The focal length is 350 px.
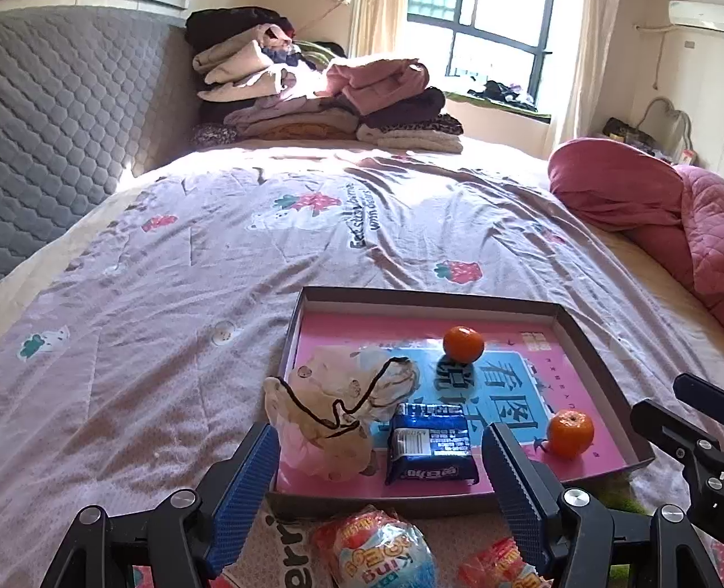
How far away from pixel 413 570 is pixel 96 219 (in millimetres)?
762

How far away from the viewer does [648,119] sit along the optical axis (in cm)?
213.1

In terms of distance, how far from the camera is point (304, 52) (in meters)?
1.470

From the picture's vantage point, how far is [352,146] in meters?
1.094

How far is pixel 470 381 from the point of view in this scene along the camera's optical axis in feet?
0.985

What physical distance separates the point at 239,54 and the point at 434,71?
2.457m

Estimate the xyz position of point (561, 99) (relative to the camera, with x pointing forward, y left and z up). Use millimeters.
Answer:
(2292, -1621, 1704)

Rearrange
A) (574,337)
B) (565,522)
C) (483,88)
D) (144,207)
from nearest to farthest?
(565,522) → (574,337) → (144,207) → (483,88)

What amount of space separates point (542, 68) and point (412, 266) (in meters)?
3.598

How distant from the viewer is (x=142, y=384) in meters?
0.258

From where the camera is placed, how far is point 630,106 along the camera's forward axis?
2197 millimetres

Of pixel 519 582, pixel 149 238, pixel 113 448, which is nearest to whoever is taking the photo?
pixel 519 582

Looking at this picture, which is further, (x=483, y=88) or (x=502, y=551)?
(x=483, y=88)

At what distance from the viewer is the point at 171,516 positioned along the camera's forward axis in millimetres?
61

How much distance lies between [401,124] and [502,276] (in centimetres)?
87.1

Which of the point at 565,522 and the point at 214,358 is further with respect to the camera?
the point at 214,358

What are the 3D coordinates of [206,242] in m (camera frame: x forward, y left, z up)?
(0.472, 0.225, 0.079)

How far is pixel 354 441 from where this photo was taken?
19.5cm

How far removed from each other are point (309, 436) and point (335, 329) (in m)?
0.161

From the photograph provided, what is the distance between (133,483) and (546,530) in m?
0.260

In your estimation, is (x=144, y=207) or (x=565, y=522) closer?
(x=565, y=522)

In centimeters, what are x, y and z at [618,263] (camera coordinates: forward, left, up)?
(53.2, -47.5, 7.3)

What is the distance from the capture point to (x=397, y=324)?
36.2 cm
